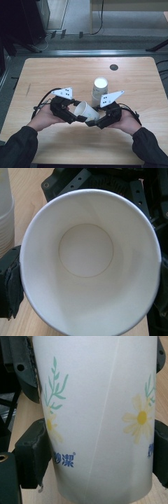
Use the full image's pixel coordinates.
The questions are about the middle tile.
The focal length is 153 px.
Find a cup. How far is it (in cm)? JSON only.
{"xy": [86, 248], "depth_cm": 13.3}
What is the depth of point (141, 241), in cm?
8.6
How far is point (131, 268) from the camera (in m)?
0.10
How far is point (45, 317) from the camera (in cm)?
7.8
